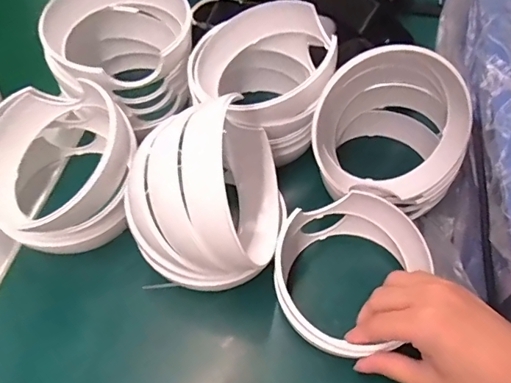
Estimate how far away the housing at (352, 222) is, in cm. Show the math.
Edge pixels: (353, 190), (353, 358)
Physical size: about 12.7 cm
Apparent size = 358 - 190 = 168 px
Focal length: about 440 px
Distance = focal length * physical size / apparent size = 440 * 12.7 / 168 = 33.3 cm
